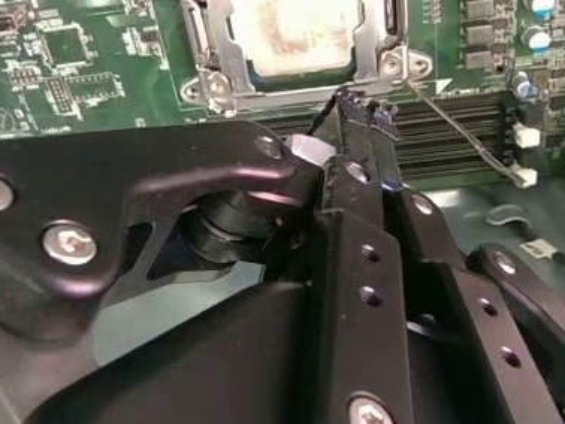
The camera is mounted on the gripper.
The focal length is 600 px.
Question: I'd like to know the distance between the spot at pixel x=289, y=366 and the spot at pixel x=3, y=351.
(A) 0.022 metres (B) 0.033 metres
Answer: (B)

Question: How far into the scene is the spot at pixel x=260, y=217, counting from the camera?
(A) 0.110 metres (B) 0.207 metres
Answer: (A)

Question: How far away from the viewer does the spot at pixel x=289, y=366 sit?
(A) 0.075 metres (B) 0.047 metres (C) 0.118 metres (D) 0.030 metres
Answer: (A)

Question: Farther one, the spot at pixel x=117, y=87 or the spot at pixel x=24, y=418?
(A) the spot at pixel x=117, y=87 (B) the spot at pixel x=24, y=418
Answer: (A)

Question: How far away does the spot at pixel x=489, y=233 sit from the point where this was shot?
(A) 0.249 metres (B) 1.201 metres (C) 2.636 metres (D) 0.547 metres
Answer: (A)

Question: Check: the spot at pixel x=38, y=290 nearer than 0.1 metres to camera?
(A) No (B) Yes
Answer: (B)

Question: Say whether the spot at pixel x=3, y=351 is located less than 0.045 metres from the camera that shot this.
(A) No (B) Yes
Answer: (A)

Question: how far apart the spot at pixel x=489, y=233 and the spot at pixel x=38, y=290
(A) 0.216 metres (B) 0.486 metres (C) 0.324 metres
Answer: (A)

